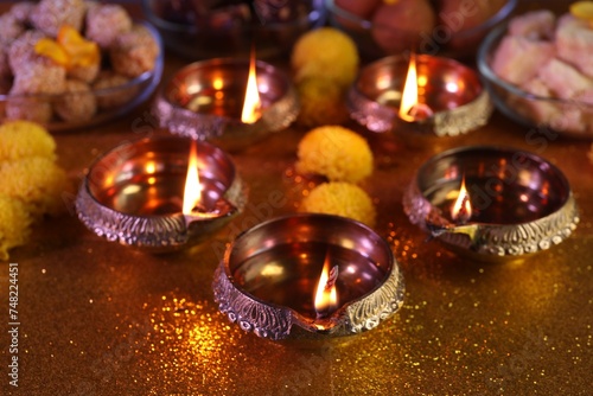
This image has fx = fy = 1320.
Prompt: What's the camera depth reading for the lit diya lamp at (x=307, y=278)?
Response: 21.3 in

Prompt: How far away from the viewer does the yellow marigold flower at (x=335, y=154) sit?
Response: 23.4 in

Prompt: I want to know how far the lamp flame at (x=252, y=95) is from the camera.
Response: 24.4 in

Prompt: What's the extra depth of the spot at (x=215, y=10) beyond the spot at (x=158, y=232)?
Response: 6.3 in

